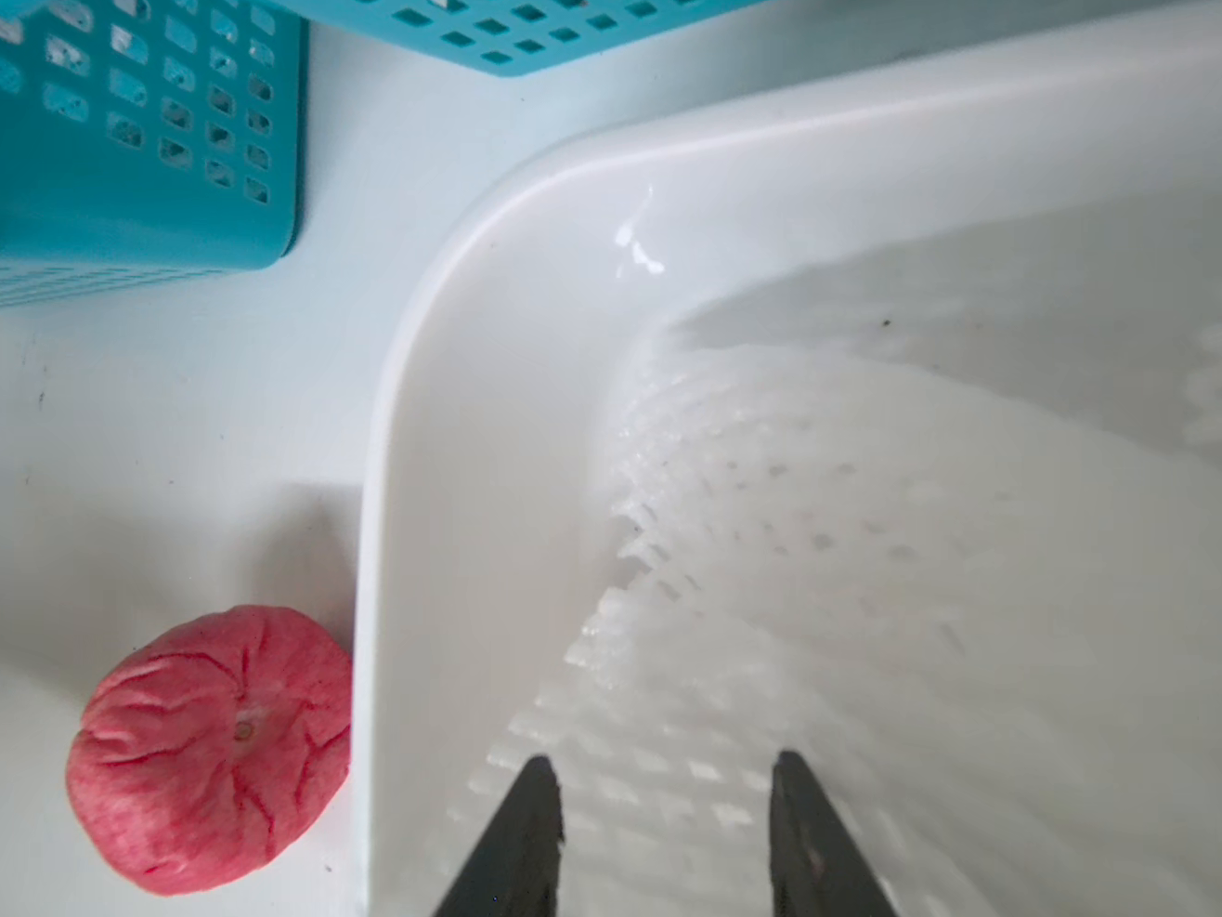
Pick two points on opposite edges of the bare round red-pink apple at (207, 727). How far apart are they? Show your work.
True span ≈ 6.8 cm
Opposite edges: (154, 641), (283, 849)
Span in pixels = √((283 − 154)² + (849 − 641)²) = 245 px
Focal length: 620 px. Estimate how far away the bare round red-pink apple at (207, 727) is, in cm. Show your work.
Distance from the camera = focal length × true span ÷ span in pixels = 620 × 6.8 ÷ 245 = 17.2 cm
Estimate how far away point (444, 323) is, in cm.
11.4
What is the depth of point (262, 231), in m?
0.20
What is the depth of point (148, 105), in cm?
16.7
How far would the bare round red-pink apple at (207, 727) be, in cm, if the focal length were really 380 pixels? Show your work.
Distance from the camera = focal length × true span ÷ span in pixels = 380 × 6.8 ÷ 245 = 10.5 cm
